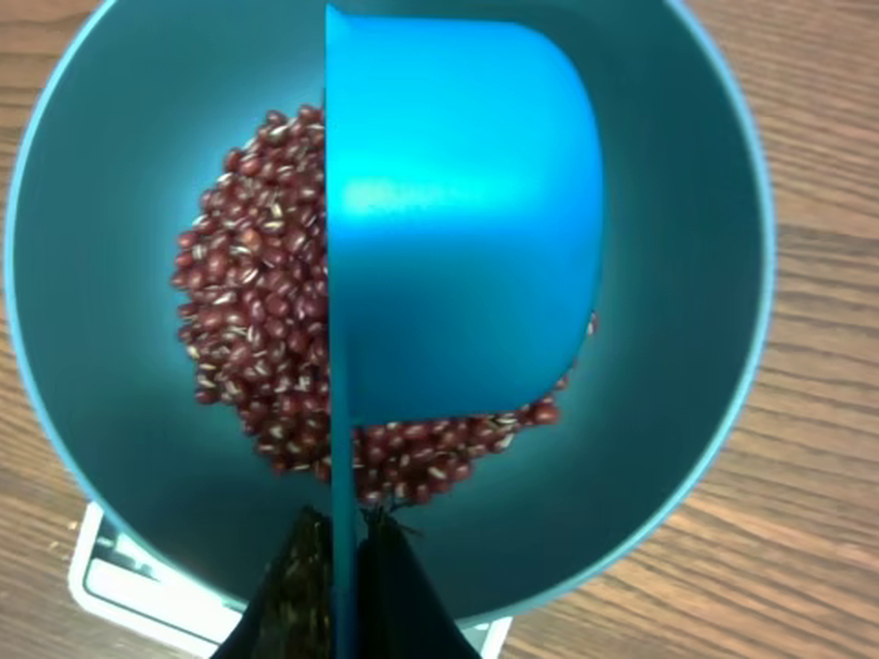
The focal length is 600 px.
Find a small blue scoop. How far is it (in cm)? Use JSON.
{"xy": [464, 143], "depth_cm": 9.2}
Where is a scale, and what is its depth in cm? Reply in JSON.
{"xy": [125, 586], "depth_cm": 21.3}
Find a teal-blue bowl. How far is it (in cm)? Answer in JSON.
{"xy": [174, 72], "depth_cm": 16.0}
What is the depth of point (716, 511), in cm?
21.8
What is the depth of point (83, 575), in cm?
21.4
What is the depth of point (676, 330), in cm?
14.6
